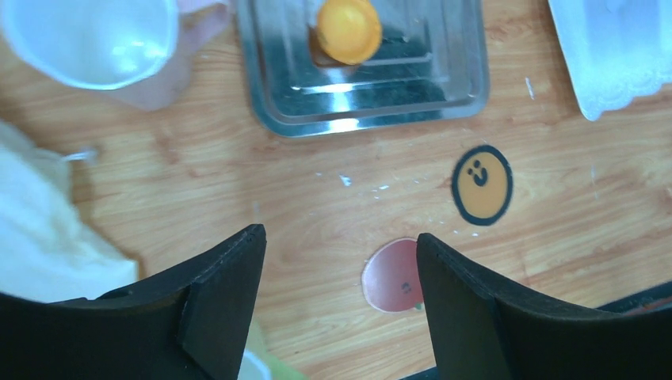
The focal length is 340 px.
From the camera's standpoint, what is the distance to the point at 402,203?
0.365m

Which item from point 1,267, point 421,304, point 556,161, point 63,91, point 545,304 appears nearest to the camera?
point 545,304

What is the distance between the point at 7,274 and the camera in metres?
0.239

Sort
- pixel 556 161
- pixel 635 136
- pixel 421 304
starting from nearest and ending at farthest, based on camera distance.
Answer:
pixel 421 304 → pixel 556 161 → pixel 635 136

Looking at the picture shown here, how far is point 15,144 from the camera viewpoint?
0.254 m

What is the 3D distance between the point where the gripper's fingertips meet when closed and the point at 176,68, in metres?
0.169

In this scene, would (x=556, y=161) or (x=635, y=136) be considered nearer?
(x=556, y=161)

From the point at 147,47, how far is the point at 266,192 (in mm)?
158

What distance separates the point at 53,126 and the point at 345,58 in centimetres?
25.3

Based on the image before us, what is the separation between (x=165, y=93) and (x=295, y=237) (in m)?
0.169

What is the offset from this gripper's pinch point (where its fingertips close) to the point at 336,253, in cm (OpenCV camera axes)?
(-0.5, 4.3, 19.8)

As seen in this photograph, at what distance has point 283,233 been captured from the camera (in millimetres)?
332

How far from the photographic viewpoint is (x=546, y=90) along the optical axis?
16.18 inches

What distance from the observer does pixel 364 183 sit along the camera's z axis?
1.157 ft

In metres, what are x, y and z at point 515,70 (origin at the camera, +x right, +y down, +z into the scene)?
(0.203, -0.144, 0.398)

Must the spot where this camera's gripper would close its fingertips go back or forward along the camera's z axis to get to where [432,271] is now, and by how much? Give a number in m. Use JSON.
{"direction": "back", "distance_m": 0.028}

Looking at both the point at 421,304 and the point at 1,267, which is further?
the point at 421,304

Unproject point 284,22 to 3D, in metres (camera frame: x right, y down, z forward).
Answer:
(-0.054, -0.162, 0.323)

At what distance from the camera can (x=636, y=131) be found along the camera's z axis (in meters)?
0.454

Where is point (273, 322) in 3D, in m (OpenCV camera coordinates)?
(-0.068, 0.126, 0.333)

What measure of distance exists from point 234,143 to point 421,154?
0.193 meters

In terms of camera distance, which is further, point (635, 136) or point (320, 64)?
point (635, 136)

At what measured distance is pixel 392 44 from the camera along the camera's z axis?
35.4cm

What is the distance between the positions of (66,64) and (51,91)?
0.080m

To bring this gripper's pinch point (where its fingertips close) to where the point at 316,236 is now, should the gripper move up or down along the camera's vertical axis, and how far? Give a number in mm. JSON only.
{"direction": "down", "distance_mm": 24}

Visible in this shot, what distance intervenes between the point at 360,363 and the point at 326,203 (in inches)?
6.87

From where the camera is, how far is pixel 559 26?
1.280 ft
